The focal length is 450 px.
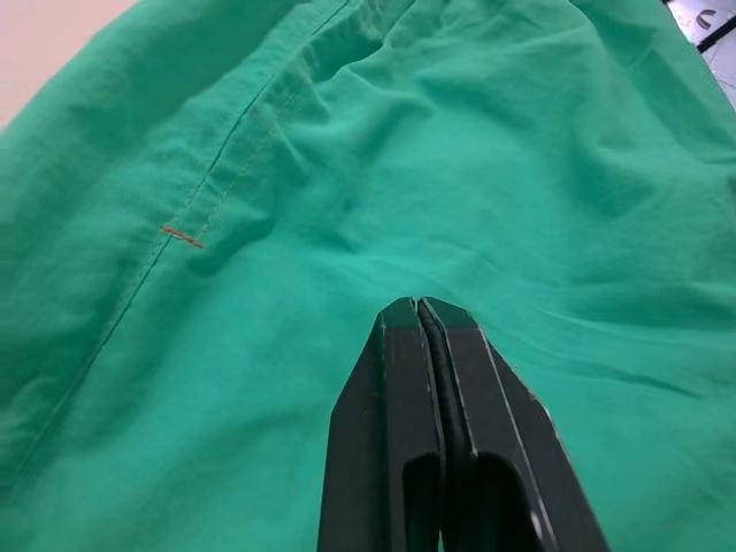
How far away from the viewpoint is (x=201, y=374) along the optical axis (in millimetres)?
101

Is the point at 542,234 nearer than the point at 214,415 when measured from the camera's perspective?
No

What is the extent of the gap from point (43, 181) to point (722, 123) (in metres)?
0.21

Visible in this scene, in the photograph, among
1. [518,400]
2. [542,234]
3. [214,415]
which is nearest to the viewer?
[518,400]

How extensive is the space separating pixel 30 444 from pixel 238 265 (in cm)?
5.7

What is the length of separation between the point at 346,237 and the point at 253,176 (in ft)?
0.10

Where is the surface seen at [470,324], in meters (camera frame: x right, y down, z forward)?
(0.018, 0.008, 0.076)

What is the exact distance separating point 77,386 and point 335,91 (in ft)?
0.35

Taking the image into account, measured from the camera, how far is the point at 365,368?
7.3cm

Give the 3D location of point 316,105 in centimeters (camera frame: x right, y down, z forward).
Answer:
(-1.5, -5.1, 13.7)

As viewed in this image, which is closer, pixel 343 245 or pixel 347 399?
pixel 347 399

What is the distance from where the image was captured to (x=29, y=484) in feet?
0.30

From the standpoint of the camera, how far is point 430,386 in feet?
0.21

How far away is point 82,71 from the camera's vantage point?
0.357 ft

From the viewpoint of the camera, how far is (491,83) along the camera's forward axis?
0.15 meters

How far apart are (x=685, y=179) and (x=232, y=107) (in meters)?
0.14

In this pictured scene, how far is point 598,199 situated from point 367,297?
3.24 inches

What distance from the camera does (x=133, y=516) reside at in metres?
0.09

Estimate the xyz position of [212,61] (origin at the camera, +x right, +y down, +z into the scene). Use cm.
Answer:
(-4.4, -6.1, 12.8)

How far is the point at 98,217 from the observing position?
0.10 meters

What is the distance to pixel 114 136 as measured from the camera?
0.11 m

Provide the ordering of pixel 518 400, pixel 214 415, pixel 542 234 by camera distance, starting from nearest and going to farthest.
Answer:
pixel 518 400 → pixel 214 415 → pixel 542 234
